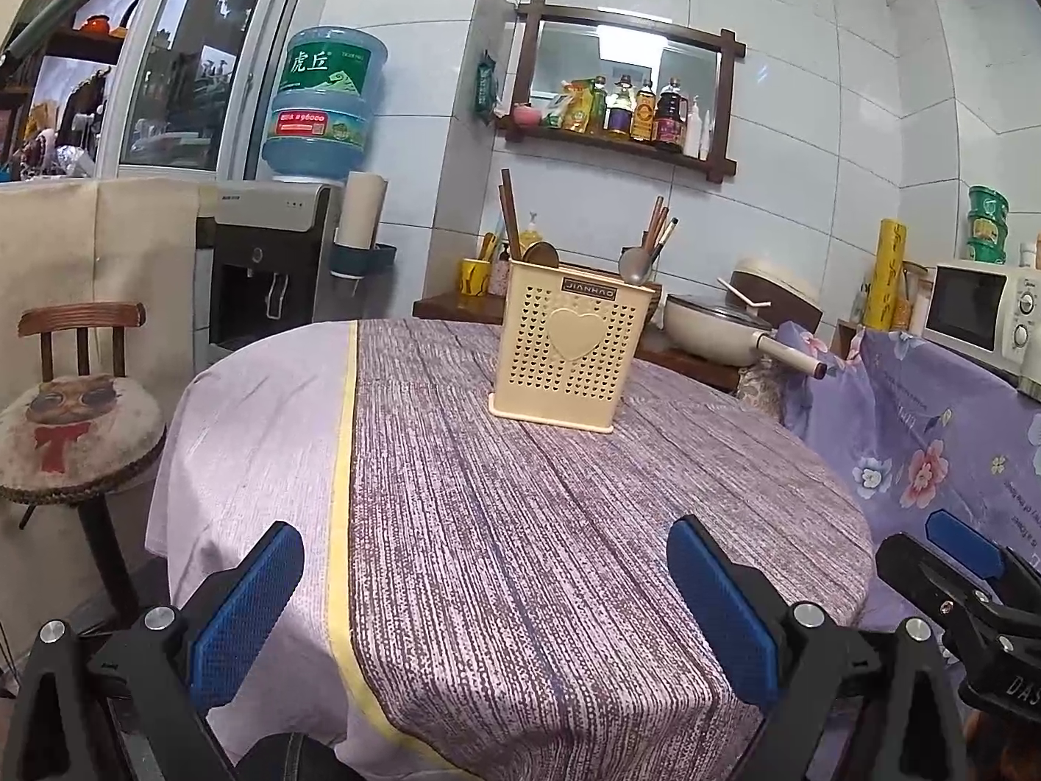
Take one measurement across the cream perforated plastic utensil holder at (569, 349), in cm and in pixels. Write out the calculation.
Physical size ≈ 13.3 cm
Opposite edges: (501, 335), (633, 357)
Size in pixels = sqrt((633 - 501)^2 + (357 - 335)^2) = 134 px
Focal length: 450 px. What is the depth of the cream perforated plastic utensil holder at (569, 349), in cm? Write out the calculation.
Distance = focal length * physical size / size in pixels = 450 * 13.3 / 134 = 44.7 cm
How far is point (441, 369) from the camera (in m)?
0.561
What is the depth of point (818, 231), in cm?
112.1
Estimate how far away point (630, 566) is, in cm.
25.3
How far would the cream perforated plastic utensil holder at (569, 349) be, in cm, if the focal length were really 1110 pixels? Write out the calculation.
Distance = focal length * physical size / size in pixels = 1110 * 13.3 / 134 = 110.2 cm
